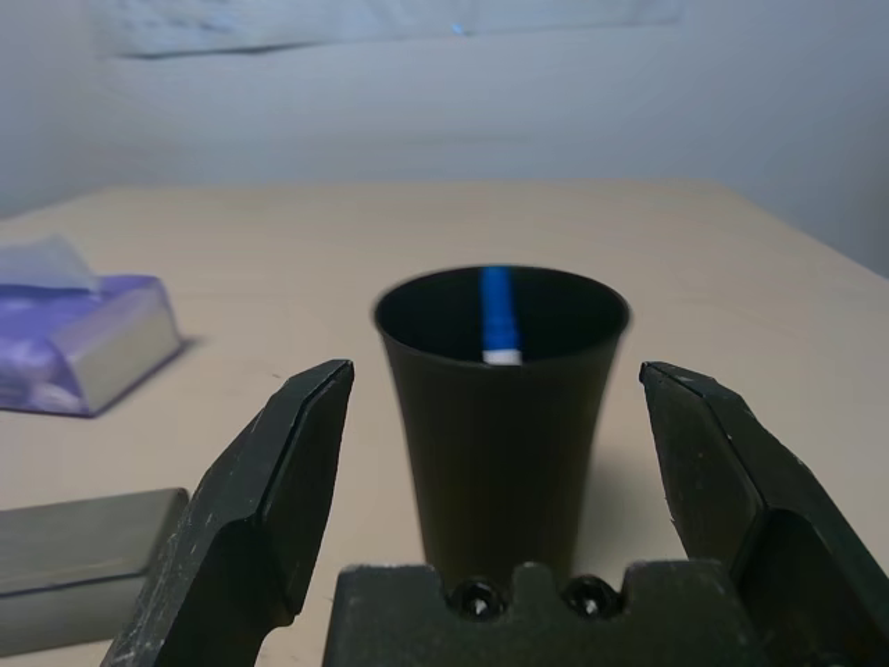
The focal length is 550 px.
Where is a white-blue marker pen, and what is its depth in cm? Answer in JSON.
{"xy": [497, 313], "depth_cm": 21.0}
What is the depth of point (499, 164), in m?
1.38
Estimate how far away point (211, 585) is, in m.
0.07
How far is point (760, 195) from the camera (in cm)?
135.0
